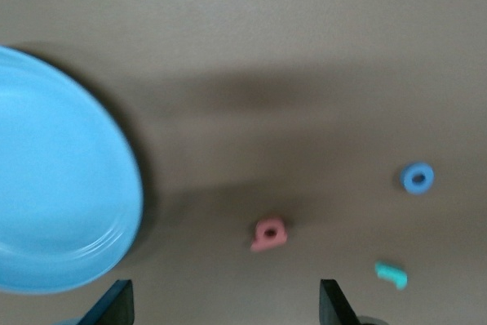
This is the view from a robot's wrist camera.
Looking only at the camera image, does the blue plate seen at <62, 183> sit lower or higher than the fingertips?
higher
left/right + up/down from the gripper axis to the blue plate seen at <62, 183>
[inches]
5.4 left; 1.6 up
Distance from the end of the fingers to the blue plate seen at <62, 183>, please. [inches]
6.7
